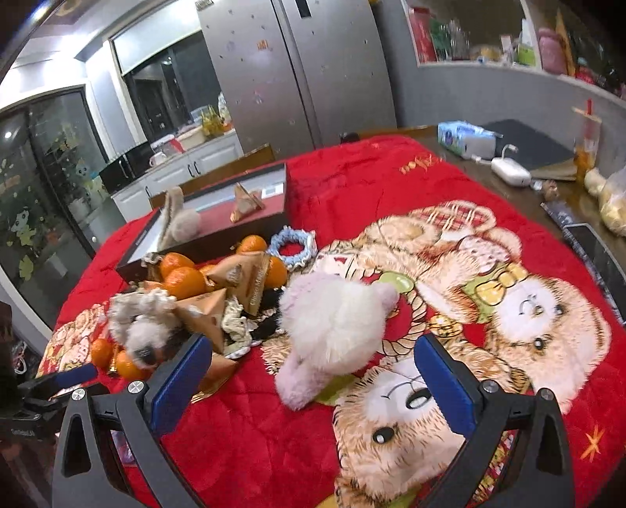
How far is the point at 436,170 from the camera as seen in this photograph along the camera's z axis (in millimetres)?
351

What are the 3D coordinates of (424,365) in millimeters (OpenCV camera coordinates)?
(50, 45, 93)

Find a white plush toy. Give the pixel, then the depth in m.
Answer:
(333, 324), 0.122 m

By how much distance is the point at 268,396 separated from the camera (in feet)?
0.516

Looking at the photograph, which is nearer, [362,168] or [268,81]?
[362,168]

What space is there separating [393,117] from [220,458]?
1.502 metres

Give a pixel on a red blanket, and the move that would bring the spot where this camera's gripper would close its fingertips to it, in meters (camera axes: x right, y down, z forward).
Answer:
[352,188], offset (0.063, -0.158, 0.234)

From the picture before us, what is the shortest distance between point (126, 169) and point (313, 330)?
2.120 m

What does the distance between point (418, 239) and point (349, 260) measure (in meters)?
0.080

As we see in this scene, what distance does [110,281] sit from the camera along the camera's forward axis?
0.359 meters

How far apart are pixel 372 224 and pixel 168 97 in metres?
2.333

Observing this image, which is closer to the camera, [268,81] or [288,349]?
[288,349]

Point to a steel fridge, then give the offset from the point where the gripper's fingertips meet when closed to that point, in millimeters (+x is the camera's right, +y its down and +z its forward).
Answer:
[297, 70], offset (-73, -1024, 799)

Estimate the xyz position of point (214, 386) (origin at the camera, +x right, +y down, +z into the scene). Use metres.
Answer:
(-0.081, 0.101, 0.170)

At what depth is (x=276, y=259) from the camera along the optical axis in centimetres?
23.1

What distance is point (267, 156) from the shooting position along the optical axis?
0.740 metres

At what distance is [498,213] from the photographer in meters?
0.234

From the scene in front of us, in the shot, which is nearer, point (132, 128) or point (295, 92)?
point (295, 92)

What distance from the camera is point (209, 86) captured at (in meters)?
1.460

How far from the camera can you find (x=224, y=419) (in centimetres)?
14.7
